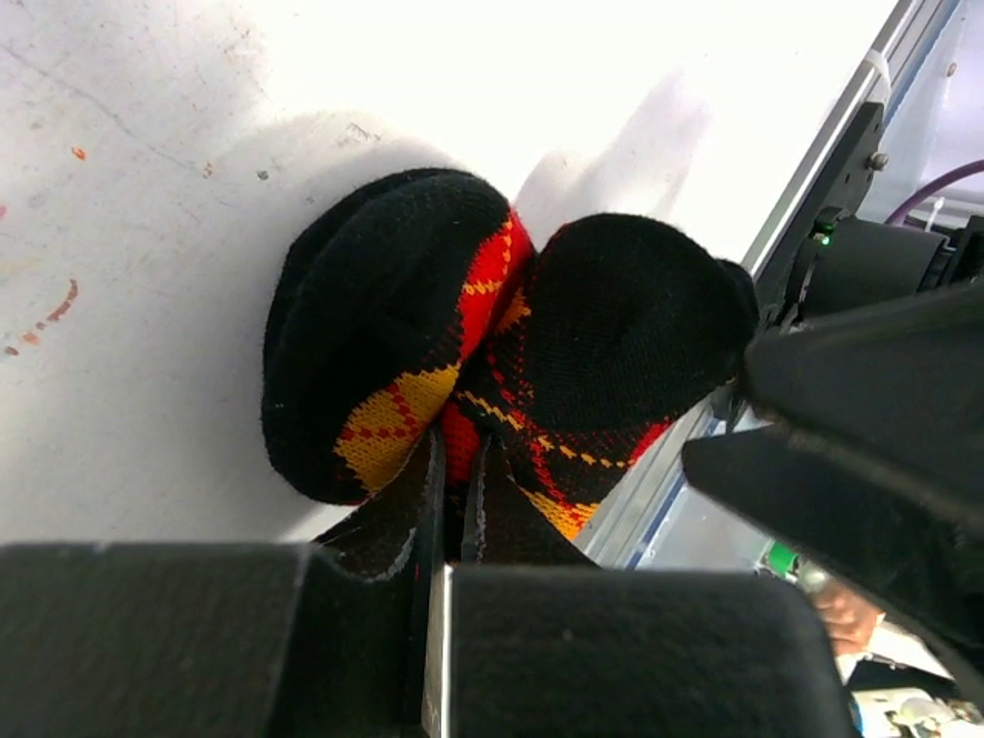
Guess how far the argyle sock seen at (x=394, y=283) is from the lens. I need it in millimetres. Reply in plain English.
Along the camera's viewing axis, the argyle sock seen at (x=394, y=283) is 110 mm out.

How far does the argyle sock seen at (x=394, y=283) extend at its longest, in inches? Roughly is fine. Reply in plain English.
Physically, the argyle sock seen at (x=394, y=283) is about 3 in in length.

